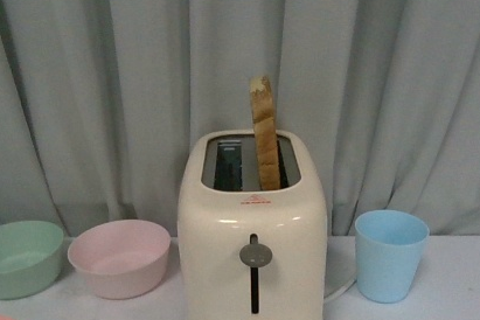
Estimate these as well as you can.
Question: Estimate the blue cup's real width, not how big it looks in the image. I need it in millimetres. Just the number.
Answer: 64

Question: What's the distance to the blue cup from the camera position (millimetres)? Just the number.
Answer: 456

